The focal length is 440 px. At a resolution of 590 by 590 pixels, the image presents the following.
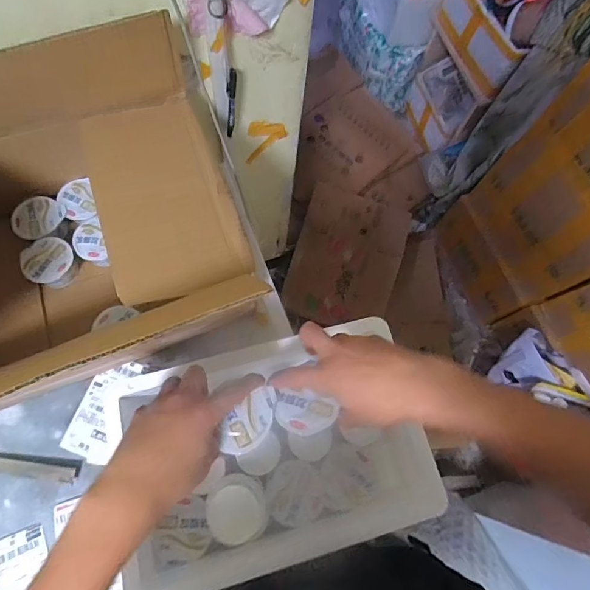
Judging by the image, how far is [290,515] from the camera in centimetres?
54.6

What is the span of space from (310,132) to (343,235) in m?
0.41

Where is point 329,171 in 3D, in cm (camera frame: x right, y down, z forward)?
(11.9, -43.8, 150.2)

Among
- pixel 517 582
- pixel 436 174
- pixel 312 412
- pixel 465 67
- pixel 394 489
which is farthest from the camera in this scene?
pixel 436 174

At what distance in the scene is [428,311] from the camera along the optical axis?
4.875 ft

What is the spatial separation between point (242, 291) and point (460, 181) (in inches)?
43.35

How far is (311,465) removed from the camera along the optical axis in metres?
0.57

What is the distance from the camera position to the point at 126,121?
1.827 feet

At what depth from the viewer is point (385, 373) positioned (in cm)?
37.5

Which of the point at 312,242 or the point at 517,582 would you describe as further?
the point at 312,242

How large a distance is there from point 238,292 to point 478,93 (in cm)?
108.2

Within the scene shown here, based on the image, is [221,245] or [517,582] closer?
[221,245]

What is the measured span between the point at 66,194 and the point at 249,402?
1.445 feet

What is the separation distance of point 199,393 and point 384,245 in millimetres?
1117

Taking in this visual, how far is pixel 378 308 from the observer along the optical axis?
1459 mm

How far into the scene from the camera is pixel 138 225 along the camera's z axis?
0.53m

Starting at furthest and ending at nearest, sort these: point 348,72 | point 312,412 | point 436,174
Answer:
point 348,72
point 436,174
point 312,412

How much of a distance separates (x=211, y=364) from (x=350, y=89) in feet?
4.87

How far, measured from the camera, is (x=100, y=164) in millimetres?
528

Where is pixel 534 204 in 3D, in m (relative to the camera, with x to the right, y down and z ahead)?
(0.607, -0.237, 1.109)

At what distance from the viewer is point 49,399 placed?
615 mm

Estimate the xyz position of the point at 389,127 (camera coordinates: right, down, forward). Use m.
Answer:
(0.348, -0.626, 1.571)

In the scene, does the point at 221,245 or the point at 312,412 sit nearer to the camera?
the point at 312,412
